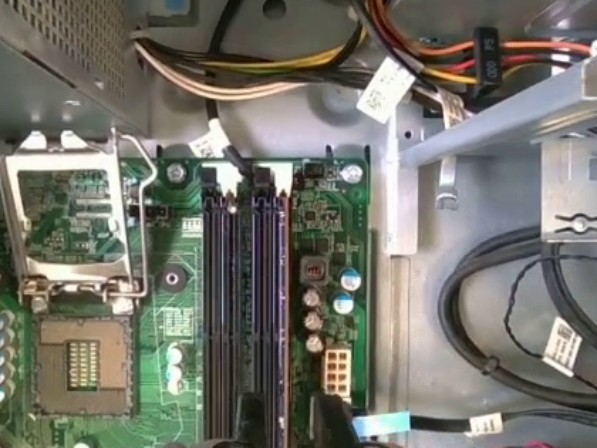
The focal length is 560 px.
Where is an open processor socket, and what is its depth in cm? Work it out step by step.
Location: (81, 360)
Edge pixels: (83, 414), (85, 318)
Size in the image = √((85 − 83)² + (414 − 318)²) = 96 px
Physical size ≈ 4.0 cm
Distance = focal length × physical size / size in the image = 560 × 4.0 / 96 = 23.3 cm
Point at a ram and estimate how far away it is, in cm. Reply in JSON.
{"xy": [280, 316], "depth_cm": 21.2}
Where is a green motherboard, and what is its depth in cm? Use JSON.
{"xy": [168, 360], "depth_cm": 22.9}
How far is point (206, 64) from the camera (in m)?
0.226
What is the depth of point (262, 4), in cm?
24.0
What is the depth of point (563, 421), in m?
0.242
